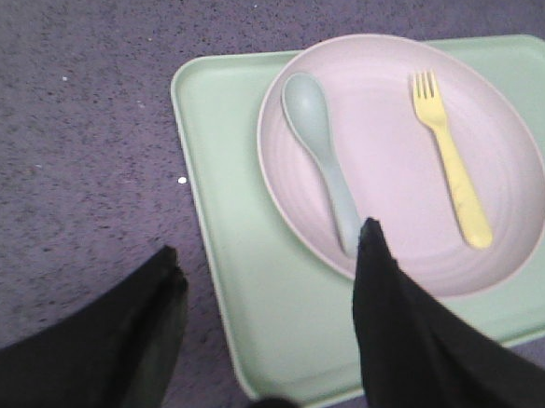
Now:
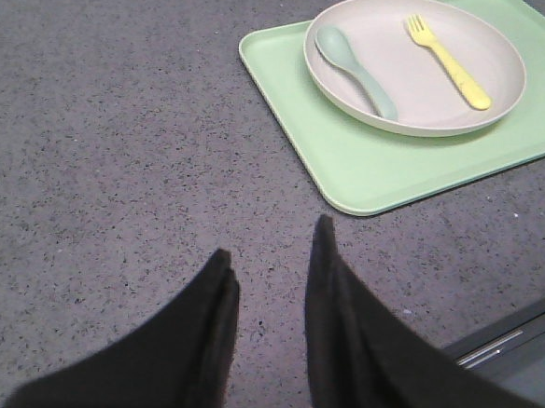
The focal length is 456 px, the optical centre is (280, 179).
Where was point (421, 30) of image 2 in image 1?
[429, 97]
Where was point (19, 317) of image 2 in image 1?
out of view
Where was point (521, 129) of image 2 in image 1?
[516, 288]
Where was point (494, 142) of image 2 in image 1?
[478, 304]
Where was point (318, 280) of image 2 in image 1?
on the gripper
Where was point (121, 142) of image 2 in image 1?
out of view
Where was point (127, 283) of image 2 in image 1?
out of view
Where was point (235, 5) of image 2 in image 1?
out of view
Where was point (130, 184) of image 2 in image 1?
out of view
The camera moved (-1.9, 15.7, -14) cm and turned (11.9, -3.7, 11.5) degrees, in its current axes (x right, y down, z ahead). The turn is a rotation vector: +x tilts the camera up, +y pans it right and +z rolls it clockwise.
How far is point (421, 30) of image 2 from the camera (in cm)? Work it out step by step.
Same point in image 1: (429, 97)
Lens distortion: small
With the camera's turn undone = (429, 97) rotated by (-11.9, 3.7, -11.5) degrees = (448, 160)
Parallax in y = 160 - 30 = 130 px
Pixels from centre = 160 - 179 = -19 px
Depth = (focal length × move down - pixels from centre × move ahead) / parallax = (456 × 15.7 - (-19) × (-14)) / 130 = (7159.2 - 266) / 130 = 6893.2 / 130 = 53.0 cm
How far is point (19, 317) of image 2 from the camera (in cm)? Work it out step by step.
Same point in image 1: out of view, so can't triangulate
Depth ≈ 31.1 cm
